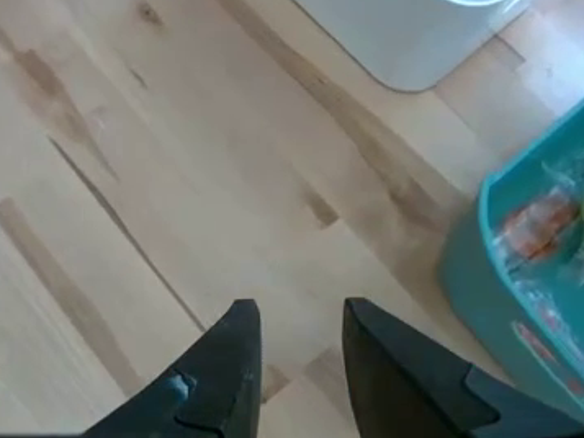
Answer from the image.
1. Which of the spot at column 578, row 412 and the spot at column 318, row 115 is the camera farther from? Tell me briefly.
The spot at column 318, row 115 is the more distant one.
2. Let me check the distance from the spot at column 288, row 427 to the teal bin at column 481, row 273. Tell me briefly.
It's about 10.7 centimetres.
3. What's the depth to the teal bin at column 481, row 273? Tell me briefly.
The camera is 20.5 centimetres from the teal bin at column 481, row 273.
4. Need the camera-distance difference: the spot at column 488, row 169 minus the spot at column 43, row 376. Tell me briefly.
About 5.6 centimetres further away.
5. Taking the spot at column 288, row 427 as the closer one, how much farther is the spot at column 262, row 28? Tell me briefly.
Just about 6.2 centimetres.
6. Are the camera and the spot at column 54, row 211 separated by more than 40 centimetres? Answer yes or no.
No
